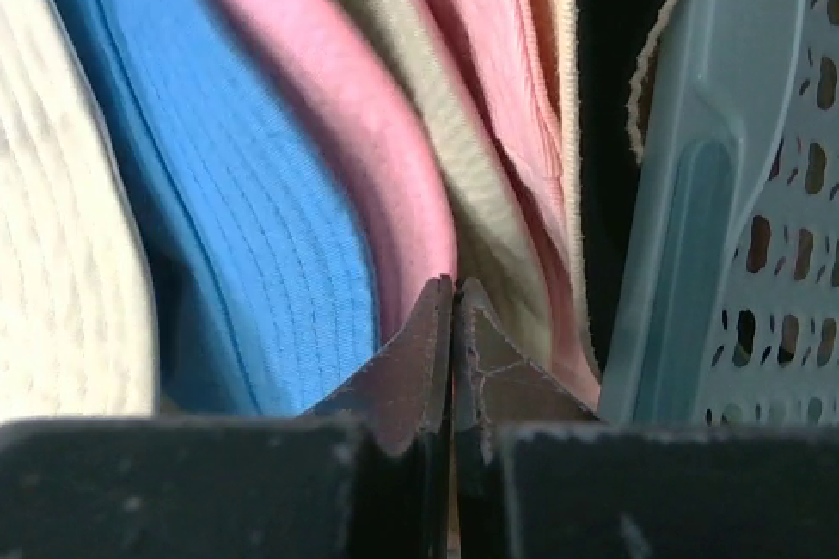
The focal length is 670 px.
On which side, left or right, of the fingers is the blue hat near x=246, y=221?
left

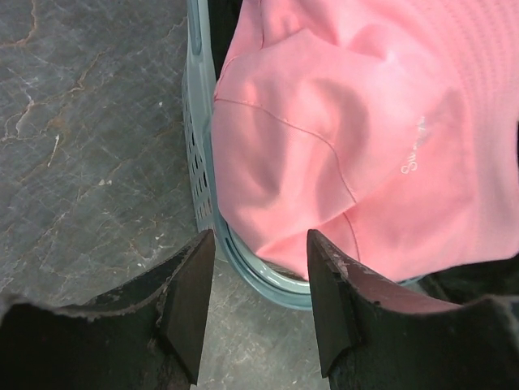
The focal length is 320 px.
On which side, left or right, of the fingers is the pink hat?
right

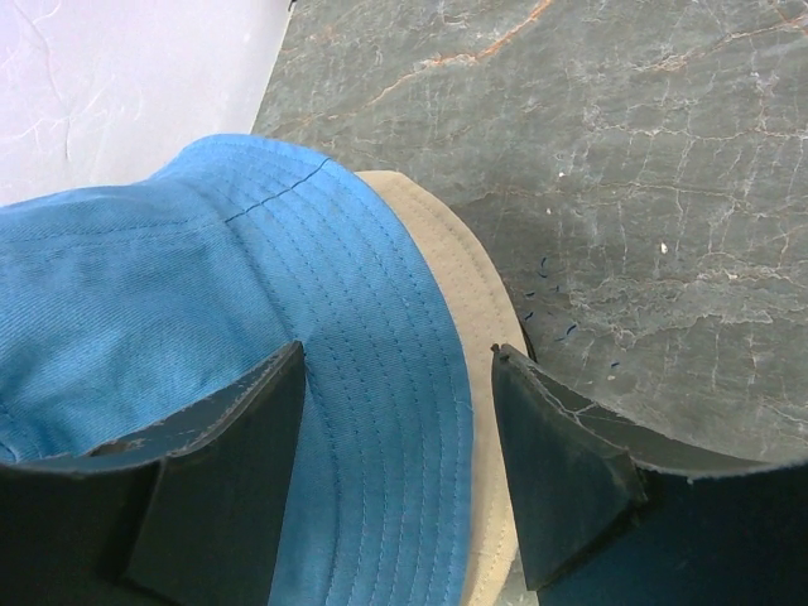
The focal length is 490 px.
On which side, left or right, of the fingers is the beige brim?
right

